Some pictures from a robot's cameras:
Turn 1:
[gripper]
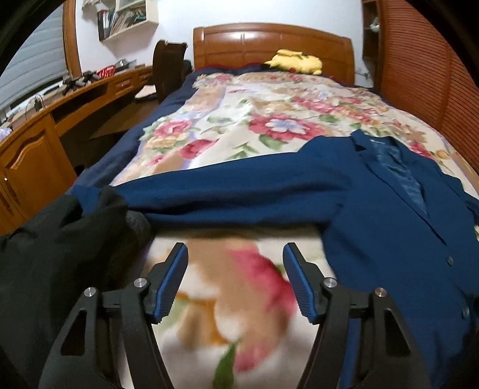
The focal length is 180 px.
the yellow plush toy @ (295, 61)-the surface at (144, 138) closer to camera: the surface at (144, 138)
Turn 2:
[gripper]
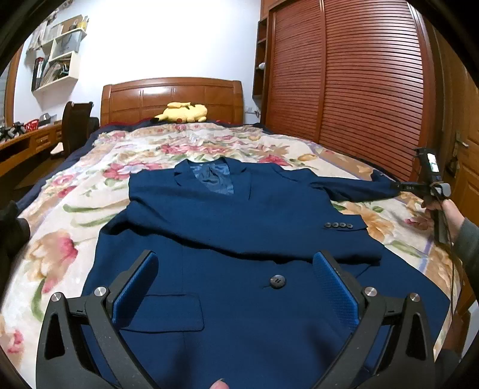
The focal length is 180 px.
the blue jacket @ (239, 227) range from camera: 276 millimeters
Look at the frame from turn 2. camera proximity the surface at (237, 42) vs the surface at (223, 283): the surface at (223, 283)
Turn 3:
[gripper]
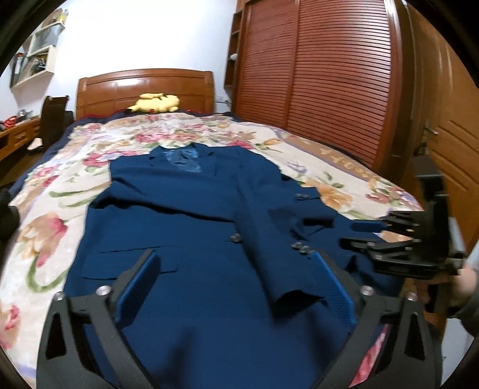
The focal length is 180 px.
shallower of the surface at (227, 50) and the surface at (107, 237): the surface at (107, 237)
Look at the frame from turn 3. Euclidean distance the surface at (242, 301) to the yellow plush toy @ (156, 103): 1502 millimeters
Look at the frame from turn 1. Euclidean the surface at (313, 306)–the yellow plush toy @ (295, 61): 1386 millimeters
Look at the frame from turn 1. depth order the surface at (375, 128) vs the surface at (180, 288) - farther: the surface at (375, 128)
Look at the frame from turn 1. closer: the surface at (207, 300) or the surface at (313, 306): the surface at (313, 306)
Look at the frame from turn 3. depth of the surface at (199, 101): 1561 millimeters
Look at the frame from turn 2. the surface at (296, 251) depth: 235 millimeters
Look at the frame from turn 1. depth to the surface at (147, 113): 745 millimeters
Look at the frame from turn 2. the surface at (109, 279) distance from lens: 165 millimeters
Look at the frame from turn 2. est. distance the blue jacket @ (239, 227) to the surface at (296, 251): 91 millimeters
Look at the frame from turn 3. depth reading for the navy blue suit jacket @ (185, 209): 282 millimeters
